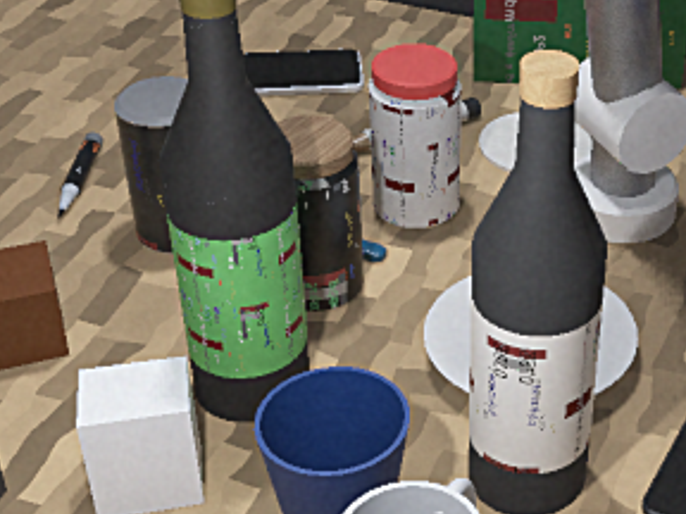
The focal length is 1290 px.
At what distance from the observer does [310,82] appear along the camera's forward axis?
1211mm

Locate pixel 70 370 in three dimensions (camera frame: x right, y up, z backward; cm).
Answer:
(-17.8, -7.5, -93.4)

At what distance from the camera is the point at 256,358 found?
84.9cm

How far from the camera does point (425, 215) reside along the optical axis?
3.364 ft

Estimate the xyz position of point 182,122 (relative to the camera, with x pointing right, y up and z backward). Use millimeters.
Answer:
(-88, 77, -769)

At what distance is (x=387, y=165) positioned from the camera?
1.01 metres

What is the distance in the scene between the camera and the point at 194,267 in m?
0.81

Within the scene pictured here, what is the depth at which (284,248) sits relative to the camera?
814 mm

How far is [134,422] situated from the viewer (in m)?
0.78

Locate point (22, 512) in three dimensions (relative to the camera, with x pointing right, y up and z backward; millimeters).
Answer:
(-185, -152, -837)

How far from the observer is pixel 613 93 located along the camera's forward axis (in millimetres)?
946

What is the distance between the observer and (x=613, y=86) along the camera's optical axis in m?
0.94
